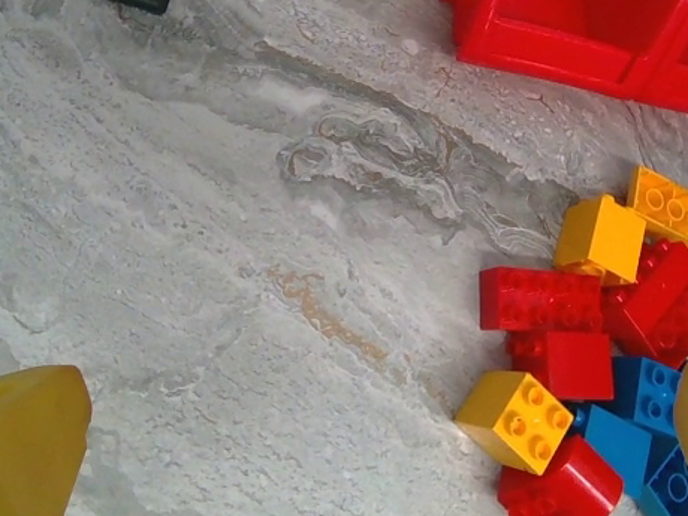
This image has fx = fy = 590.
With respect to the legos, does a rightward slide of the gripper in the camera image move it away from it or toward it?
toward it

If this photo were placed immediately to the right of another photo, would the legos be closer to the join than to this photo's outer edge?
no

